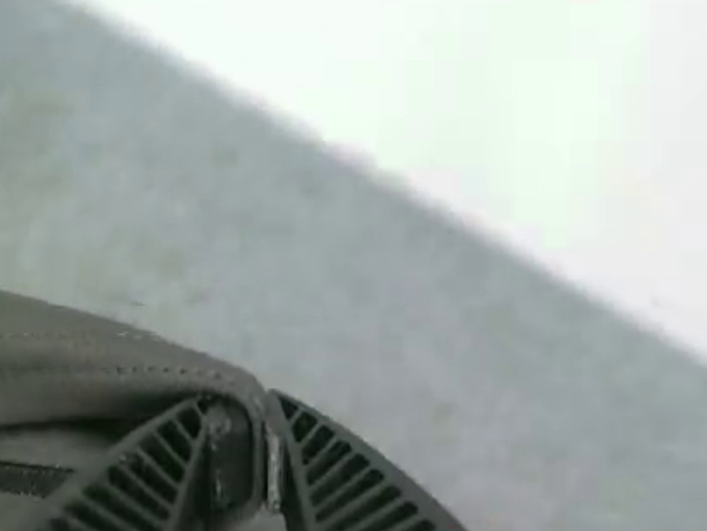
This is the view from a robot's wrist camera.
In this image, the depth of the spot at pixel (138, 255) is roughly 16.3 inches.
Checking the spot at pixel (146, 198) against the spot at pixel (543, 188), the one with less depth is the spot at pixel (146, 198).
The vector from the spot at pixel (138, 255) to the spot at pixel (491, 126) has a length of 9.2 inches.
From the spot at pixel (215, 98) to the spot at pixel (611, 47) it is 9.6 inches.
